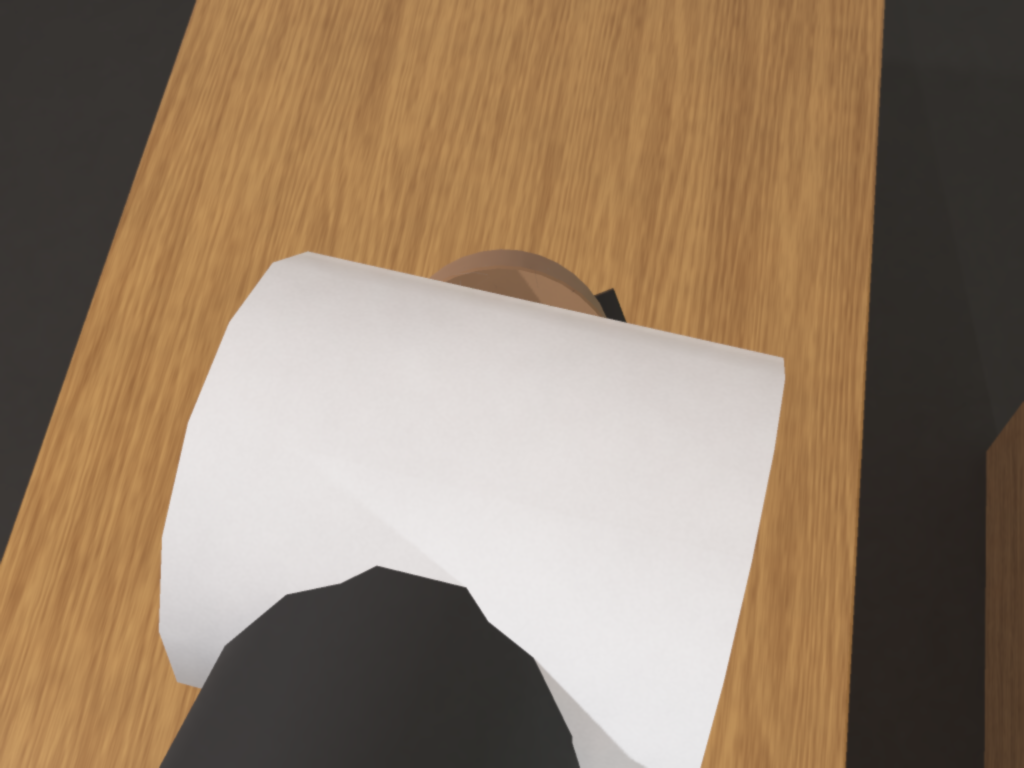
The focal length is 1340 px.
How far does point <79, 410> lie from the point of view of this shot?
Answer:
36.2 inches.
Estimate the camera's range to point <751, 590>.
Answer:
33.6 inches.
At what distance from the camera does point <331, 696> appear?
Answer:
8.8 inches.
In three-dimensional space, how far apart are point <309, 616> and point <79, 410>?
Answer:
28.8 inches.
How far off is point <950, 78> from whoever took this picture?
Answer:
82.2 inches.
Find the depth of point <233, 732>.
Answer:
8.9 inches.
